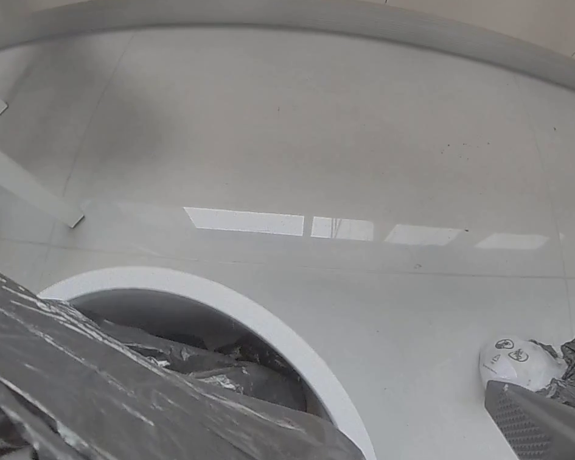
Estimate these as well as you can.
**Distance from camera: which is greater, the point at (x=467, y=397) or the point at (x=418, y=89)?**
The point at (x=418, y=89)

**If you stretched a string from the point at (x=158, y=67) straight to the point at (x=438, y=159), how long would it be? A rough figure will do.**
Approximately 513 mm

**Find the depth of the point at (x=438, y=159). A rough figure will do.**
Approximately 452 mm

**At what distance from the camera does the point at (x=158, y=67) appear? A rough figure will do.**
Approximately 522 mm

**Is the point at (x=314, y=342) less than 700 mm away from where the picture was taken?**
Yes

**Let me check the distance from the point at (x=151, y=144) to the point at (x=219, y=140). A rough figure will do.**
Approximately 108 mm

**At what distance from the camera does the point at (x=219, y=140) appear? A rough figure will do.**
Approximately 464 mm

